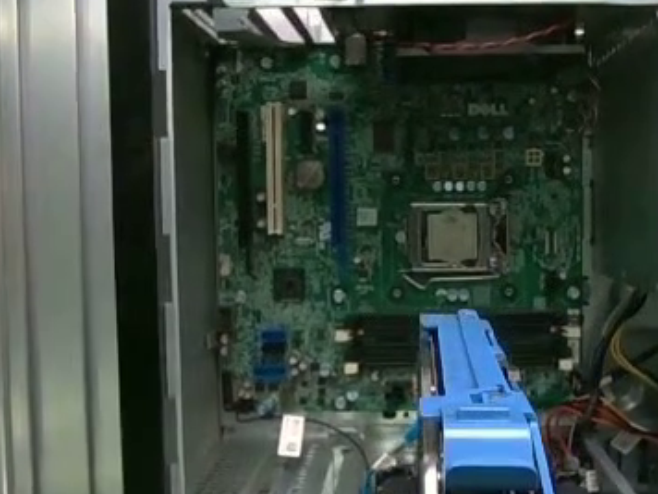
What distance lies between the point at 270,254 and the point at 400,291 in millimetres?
89

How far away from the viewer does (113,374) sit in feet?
1.747

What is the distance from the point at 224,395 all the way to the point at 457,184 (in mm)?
209

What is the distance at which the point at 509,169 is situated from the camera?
473 mm

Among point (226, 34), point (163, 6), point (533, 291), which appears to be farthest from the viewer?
point (533, 291)

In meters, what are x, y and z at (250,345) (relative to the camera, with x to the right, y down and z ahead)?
(-0.051, 0.065, 0.500)

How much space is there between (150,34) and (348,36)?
14.8 centimetres

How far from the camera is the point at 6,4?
1.716ft

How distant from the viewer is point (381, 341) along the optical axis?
48.6 cm

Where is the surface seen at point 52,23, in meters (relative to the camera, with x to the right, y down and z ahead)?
(-0.187, -0.153, 0.521)

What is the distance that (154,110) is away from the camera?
1.121ft

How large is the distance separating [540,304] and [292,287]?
0.542 ft

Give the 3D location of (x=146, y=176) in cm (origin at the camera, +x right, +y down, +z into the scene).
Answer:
(-8.1, -3.2, 34.3)

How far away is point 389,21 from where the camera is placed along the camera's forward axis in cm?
34.9

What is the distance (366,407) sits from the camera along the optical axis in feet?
1.625

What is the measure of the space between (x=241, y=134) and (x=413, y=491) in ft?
1.207

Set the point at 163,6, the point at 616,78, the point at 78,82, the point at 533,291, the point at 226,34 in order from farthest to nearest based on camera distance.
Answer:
the point at 78,82 → the point at 533,291 → the point at 226,34 → the point at 616,78 → the point at 163,6

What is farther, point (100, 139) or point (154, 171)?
point (100, 139)

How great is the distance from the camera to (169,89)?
13.50 inches

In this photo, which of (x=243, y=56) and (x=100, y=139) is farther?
(x=100, y=139)

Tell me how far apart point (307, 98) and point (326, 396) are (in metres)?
0.199

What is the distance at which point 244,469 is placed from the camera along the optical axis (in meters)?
0.452

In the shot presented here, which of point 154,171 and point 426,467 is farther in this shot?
point 154,171
